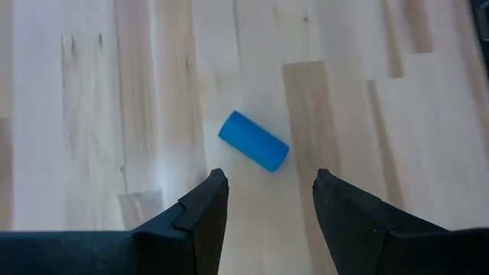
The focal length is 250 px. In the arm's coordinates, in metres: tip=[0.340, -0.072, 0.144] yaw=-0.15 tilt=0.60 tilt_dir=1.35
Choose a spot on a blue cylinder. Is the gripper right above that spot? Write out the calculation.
Blue cylinder: pixel (263, 148)
Going straight down, the gripper lands at: (251, 193)
Gap right in the picture: about 0.010 m
Gap up in the picture: about 0.037 m
Picture right, in the arm's axes = (cos(yaw), sin(yaw)) = (cos(-0.15), sin(-0.15)) = (0.989, -0.149)
Picture up, in the arm's axes = (-sin(yaw), cos(yaw)) = (0.149, 0.989)
Move = gap right * picture right + gap up * picture up = 0.010 * (0.989, -0.149) + 0.037 * (0.149, 0.989) = (0.015, 0.035) m
Goal = tip + move = (0.340, -0.072) + (0.015, 0.035) = (0.355, -0.037) m
Distance to move = sqrt(0.015^2 + 0.035^2) = 0.038 m
Lined up (within 0.02 m)? 0.038 >= 0.02, so no
